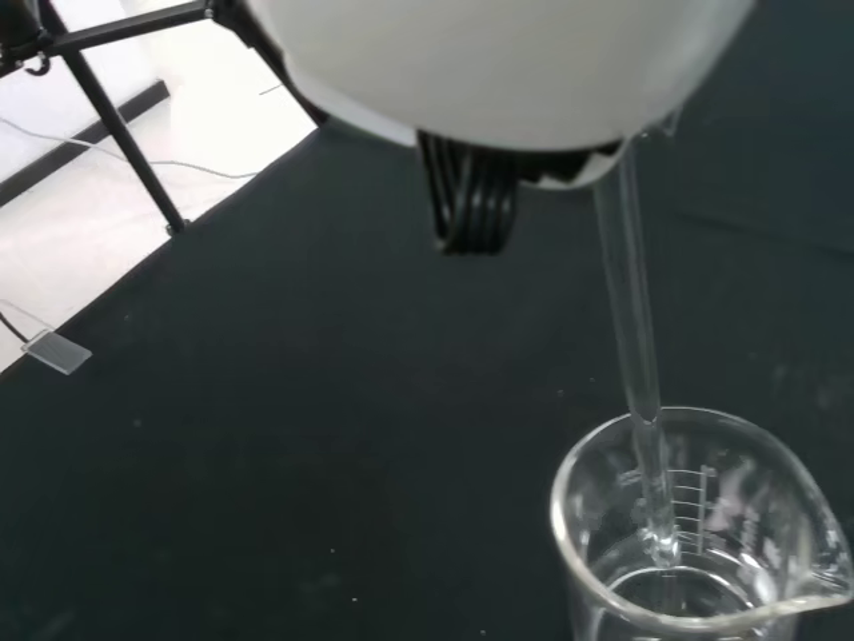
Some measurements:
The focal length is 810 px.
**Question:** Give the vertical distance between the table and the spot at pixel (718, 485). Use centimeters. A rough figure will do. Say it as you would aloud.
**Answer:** Seven centimetres.

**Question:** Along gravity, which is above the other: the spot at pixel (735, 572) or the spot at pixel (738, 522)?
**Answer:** The spot at pixel (738, 522).

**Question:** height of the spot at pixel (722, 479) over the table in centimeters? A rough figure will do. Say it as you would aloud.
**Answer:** Eight centimetres.

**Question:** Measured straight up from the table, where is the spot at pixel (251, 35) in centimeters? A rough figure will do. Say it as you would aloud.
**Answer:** Six centimetres.

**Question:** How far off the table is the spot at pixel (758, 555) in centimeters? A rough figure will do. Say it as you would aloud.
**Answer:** Five centimetres.

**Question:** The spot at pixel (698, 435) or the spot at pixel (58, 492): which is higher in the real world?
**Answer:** The spot at pixel (698, 435).

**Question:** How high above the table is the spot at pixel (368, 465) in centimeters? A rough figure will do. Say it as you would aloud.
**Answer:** Zero centimetres.

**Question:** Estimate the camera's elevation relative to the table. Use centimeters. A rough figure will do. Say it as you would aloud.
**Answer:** Twenty-nine centimetres.

